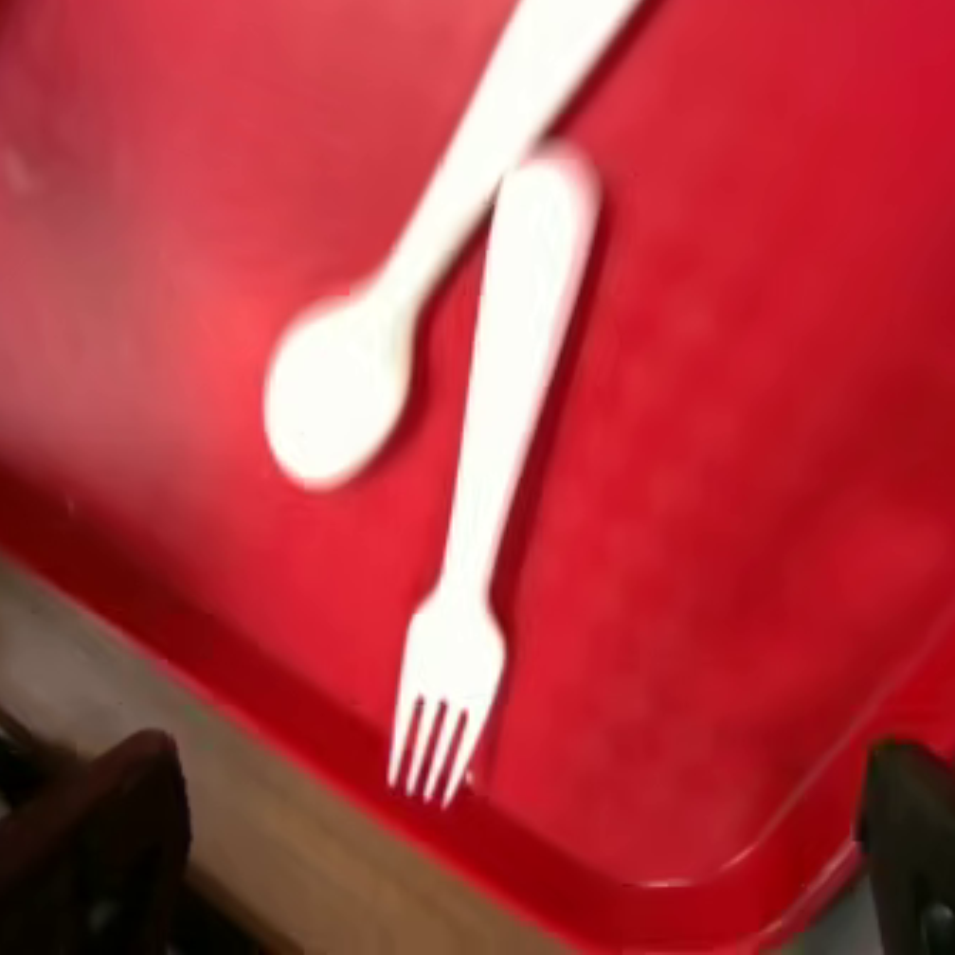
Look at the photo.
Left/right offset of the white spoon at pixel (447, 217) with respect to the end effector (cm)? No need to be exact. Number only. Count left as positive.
+2
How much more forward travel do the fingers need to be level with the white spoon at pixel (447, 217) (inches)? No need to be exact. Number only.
6
